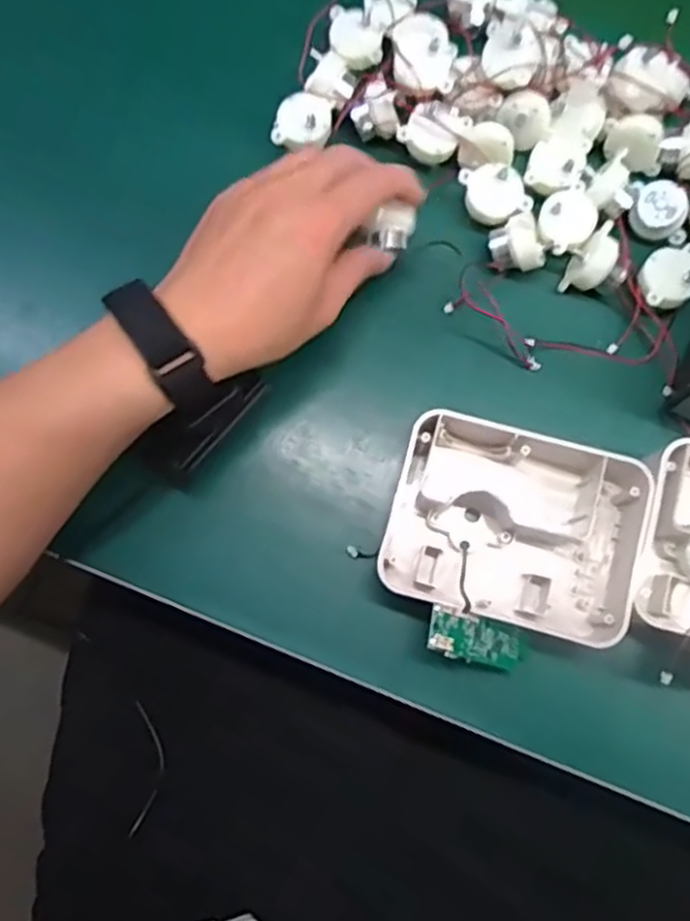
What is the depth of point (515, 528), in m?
0.37
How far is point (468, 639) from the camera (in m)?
0.37
